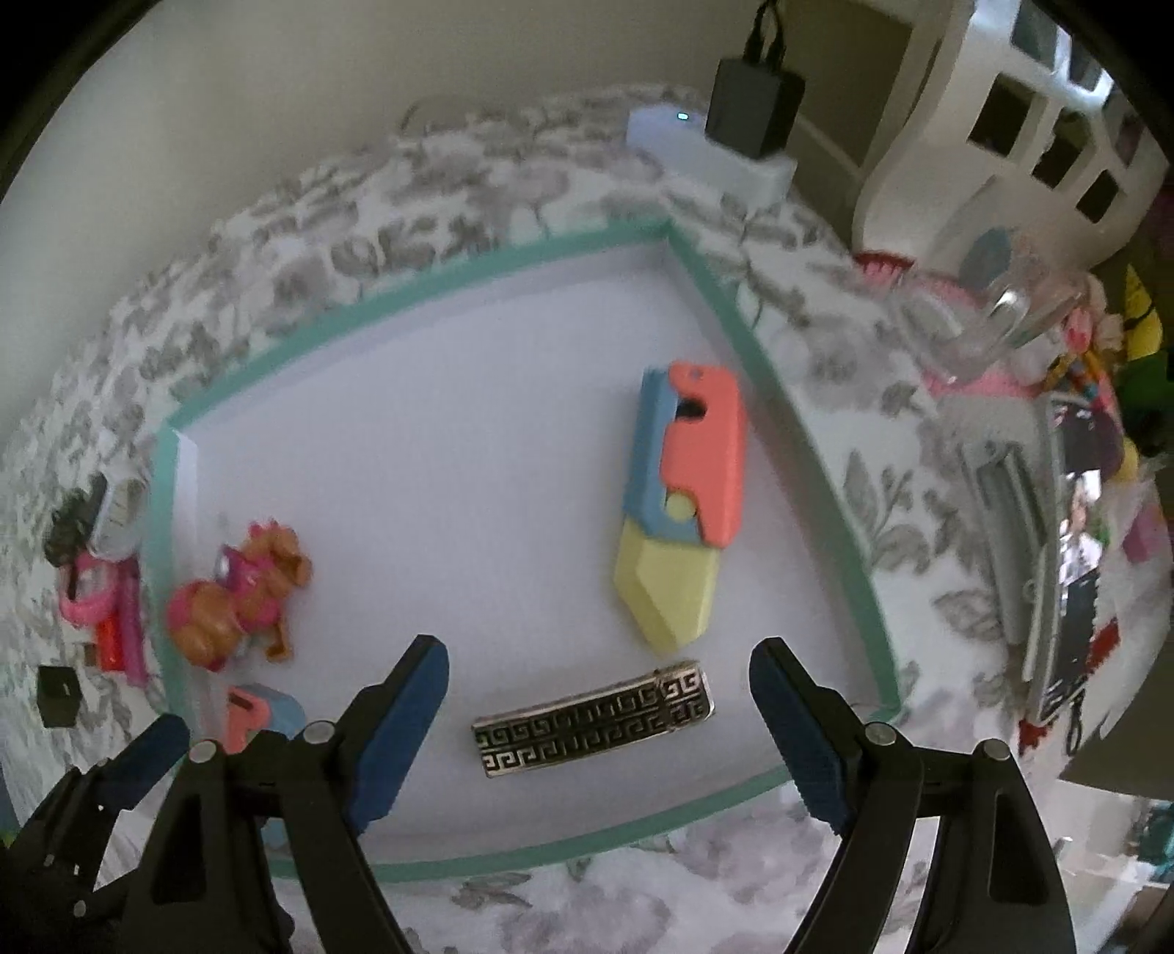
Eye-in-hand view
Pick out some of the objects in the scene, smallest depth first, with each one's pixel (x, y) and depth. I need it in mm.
- colorful plastic toy knife: [682, 503], 151 mm
- pink brown toy figurine: [279, 631], 151 mm
- white tray: [447, 450], 178 mm
- white power strip: [675, 136], 213 mm

